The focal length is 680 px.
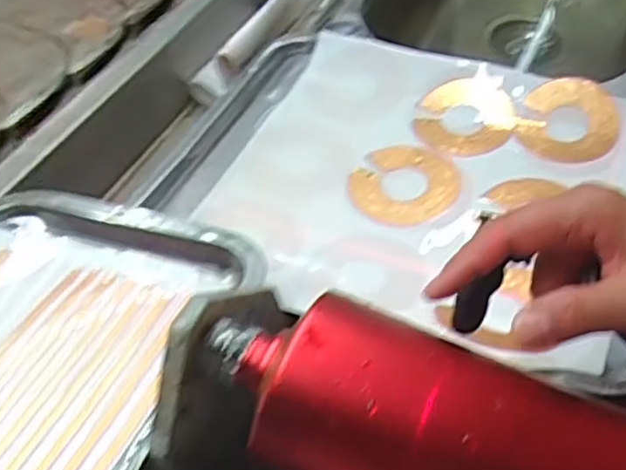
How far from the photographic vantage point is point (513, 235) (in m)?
0.28

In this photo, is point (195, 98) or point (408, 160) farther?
point (195, 98)

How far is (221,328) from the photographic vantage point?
1.018 feet

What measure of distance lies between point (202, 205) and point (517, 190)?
0.23 m

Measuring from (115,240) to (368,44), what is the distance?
0.965ft

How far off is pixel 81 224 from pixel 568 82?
0.38m

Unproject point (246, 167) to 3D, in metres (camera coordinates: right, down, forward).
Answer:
(-0.046, -0.050, 0.550)

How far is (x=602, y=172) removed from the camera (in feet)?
1.65

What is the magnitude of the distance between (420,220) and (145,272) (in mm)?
193

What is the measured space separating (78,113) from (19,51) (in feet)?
0.43

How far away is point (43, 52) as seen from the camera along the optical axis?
65.1 centimetres

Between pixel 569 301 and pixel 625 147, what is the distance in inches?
11.45

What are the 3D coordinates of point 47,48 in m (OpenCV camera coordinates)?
(-0.215, -0.154, 0.654)

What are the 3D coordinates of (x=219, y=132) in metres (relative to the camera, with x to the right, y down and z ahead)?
(-0.068, -0.078, 0.570)

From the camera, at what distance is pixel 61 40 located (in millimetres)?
664

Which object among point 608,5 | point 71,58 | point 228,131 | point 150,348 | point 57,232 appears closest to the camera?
point 150,348

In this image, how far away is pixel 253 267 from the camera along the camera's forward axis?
0.41m

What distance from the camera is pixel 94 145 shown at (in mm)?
642

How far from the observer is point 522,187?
1.629 feet

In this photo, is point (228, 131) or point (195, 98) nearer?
point (228, 131)

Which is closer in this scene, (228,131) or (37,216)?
(37,216)

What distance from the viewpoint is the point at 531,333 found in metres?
0.26

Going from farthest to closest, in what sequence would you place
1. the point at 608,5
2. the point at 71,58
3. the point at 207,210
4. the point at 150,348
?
the point at 608,5, the point at 71,58, the point at 207,210, the point at 150,348
